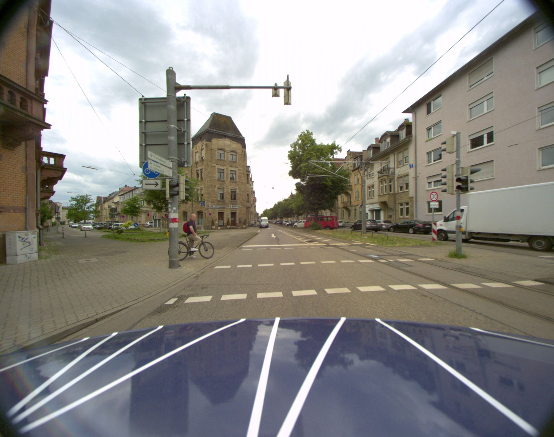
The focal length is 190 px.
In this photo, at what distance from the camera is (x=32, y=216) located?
280 inches

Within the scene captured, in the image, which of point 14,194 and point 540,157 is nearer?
point 14,194

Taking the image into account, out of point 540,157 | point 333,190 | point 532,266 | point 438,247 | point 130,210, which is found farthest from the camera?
point 130,210

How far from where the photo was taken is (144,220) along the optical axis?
181 feet

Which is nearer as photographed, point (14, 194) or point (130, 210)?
point (14, 194)

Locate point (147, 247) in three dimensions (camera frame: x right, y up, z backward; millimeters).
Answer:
(-7424, -1507, -11025)

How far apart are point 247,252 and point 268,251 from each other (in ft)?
3.58

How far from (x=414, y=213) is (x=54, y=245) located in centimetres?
3432

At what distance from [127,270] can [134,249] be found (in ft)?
14.3

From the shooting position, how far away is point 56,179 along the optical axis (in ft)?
39.3

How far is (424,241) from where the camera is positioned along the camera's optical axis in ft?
47.0

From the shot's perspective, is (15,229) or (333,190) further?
(333,190)

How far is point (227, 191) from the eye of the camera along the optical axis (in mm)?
34467

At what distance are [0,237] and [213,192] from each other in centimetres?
2768

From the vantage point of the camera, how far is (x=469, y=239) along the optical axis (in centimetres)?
1122

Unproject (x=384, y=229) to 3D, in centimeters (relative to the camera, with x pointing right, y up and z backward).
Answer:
(1321, -108, -2408)

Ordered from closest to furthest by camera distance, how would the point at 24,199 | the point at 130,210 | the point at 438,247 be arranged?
the point at 24,199
the point at 438,247
the point at 130,210

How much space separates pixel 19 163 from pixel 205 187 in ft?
88.0

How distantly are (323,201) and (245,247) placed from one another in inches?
573

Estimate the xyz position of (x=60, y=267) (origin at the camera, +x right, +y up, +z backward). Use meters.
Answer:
(-7.31, -1.56, -6.54)

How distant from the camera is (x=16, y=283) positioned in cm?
496

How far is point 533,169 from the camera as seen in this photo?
550 inches

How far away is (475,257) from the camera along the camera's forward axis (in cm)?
796
